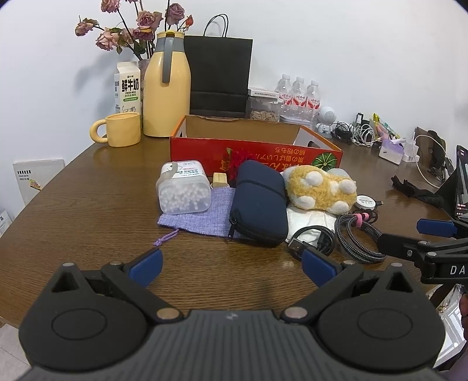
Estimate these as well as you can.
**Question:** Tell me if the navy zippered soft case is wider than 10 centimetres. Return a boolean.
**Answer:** false

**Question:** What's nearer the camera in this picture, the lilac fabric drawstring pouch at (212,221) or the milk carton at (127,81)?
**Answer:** lilac fabric drawstring pouch

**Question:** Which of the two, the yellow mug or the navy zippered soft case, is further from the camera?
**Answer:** yellow mug

